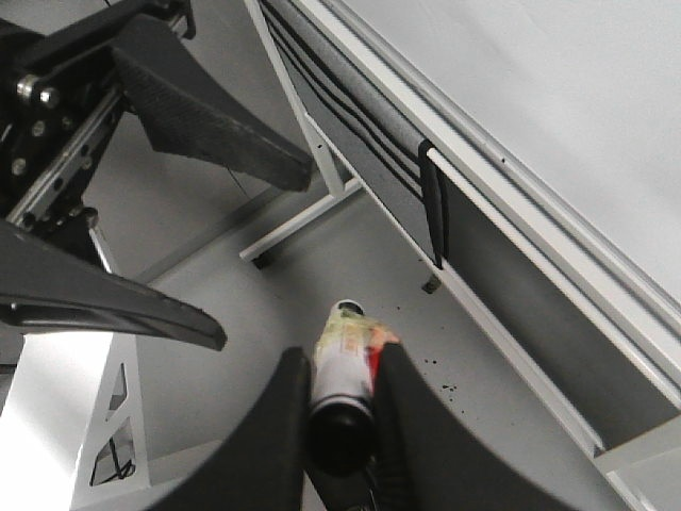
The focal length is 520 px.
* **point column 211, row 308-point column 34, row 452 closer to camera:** point column 34, row 452
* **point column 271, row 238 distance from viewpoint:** 1304 millimeters
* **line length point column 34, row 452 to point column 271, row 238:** 832 millimeters
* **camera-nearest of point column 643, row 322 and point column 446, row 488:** point column 446, row 488
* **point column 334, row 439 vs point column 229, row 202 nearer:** point column 334, row 439
